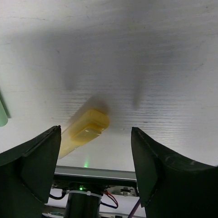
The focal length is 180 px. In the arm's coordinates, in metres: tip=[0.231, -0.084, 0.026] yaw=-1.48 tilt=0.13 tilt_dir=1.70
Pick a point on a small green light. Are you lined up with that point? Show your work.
Small green light: at (80, 188)
Where the gripper would land: (95, 128)
Gap right in the image ≈ -0.035 m
Gap up in the image ≈ -0.216 m
Image right, in the arm's axes = (cos(yaw), sin(yaw)) = (cos(-1.48), sin(-1.48)) = (0.091, -0.996)
Image up, in the arm's axes = (-sin(yaw), cos(yaw)) = (0.996, 0.091)
Move = gap right × image right + gap up × image up = -0.035 × (0.091, -0.996) + (-0.216) × (0.996, 0.091) = (-0.218, 0.015) m
Goal = tip + move = (0.231, -0.084) + (-0.218, 0.015) = (0.013, -0.069) m
Distance to move = √((-0.218)² + 0.015²) = 0.219 m
Lined up (within 0.02 m)? 0.219 ≥ 0.02, so no
